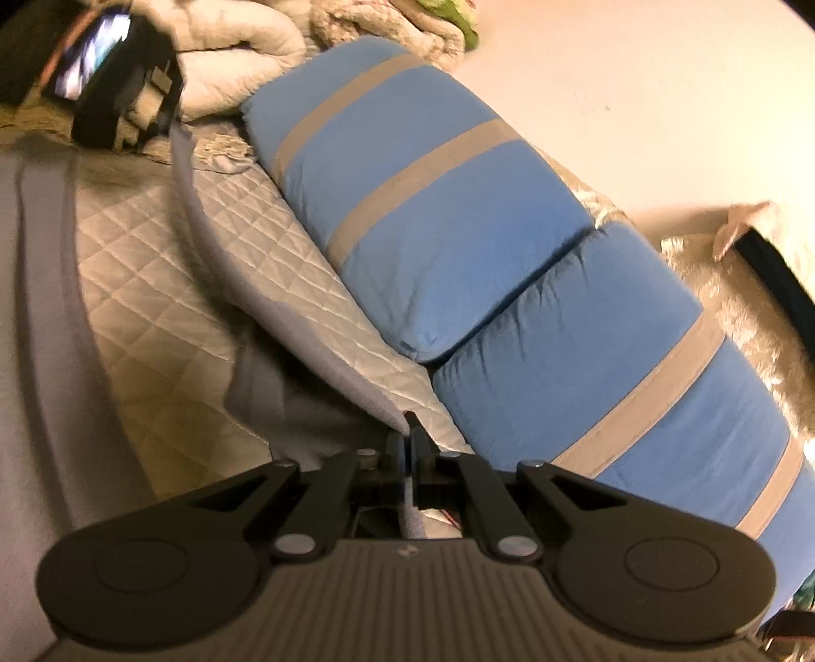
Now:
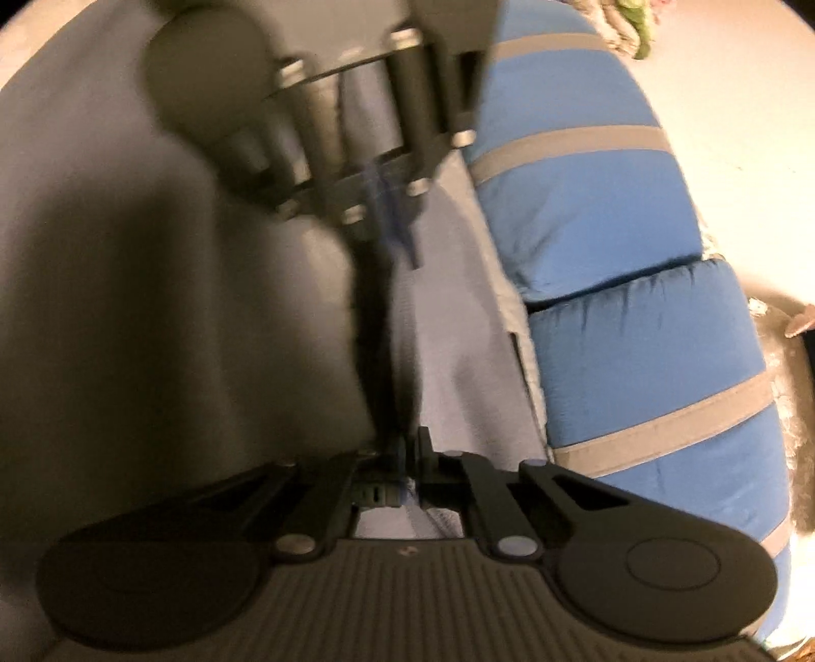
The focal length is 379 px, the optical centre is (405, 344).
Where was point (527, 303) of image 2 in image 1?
[426, 364]
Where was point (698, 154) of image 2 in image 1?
[560, 116]
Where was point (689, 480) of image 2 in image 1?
[660, 466]
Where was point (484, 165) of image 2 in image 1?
[337, 246]
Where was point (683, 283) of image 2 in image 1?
[574, 272]
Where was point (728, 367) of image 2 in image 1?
[657, 332]
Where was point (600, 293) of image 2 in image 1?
[491, 324]
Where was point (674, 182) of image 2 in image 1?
[528, 167]
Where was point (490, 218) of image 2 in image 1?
[359, 297]
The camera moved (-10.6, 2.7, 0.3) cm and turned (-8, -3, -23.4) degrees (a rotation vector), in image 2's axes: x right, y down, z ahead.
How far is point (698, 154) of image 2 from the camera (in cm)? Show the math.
In image 1: (560, 116)
Lens distortion: too large to triangulate
Depth ≈ 61.7 cm
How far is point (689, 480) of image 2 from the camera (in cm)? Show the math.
In image 1: (660, 466)
Lens distortion: too large to triangulate
Depth ≈ 32.1 cm
